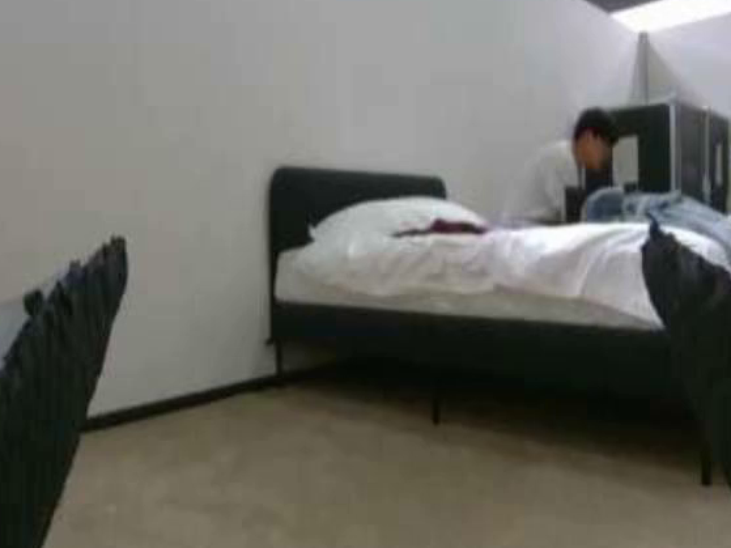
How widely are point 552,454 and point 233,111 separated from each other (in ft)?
5.979

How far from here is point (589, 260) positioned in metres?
2.073

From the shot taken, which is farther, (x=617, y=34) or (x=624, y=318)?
(x=617, y=34)

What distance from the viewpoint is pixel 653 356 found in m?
1.940

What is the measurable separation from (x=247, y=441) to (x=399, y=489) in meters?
0.698

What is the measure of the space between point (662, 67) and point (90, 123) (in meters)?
5.751

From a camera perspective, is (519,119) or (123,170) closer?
(123,170)

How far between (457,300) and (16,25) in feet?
5.898

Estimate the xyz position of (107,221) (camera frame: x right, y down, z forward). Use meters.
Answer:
(-1.032, -0.159, 2.495)

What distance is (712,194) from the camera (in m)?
5.410

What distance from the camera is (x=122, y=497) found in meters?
1.841

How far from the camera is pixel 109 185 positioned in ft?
8.259

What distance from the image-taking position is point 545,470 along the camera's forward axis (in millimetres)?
1970

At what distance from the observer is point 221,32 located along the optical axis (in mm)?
2934

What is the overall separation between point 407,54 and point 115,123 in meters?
1.990

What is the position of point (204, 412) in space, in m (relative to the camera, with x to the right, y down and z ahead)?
(-0.695, 0.446, 2.720)

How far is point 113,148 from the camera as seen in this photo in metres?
2.527

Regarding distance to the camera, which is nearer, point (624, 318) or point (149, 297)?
point (624, 318)

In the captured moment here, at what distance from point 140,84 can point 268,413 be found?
1171mm

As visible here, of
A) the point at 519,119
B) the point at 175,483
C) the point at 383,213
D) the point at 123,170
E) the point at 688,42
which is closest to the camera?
the point at 175,483

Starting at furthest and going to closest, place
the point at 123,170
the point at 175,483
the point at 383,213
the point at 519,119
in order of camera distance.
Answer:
the point at 519,119
the point at 383,213
the point at 123,170
the point at 175,483

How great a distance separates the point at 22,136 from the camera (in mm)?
2274

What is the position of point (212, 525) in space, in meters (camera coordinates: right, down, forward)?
(-0.404, 0.495, 1.662)
